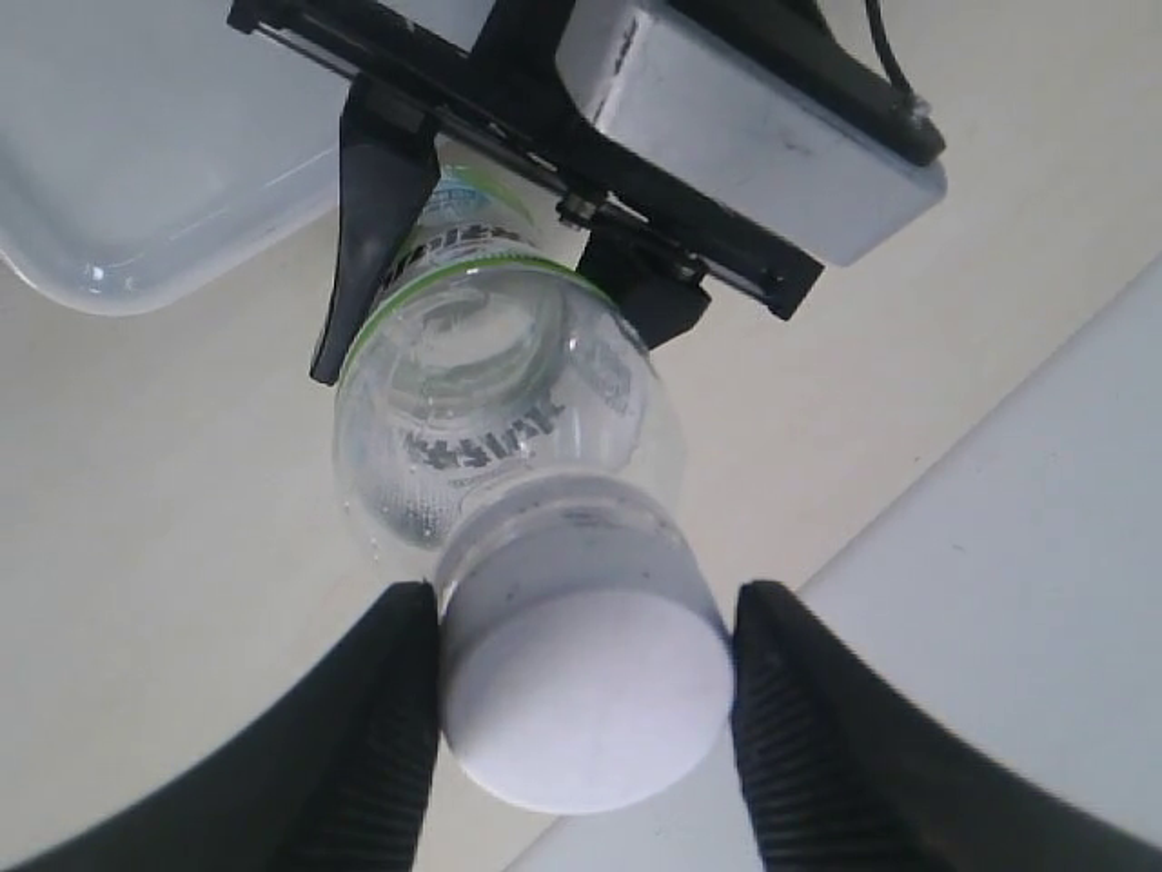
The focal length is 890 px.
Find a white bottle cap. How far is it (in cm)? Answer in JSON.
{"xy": [558, 598], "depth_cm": 10.0}
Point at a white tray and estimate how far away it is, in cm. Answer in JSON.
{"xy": [167, 137], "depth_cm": 28.2}
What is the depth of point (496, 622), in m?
0.100
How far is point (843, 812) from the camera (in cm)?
7.7
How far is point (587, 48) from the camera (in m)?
0.146
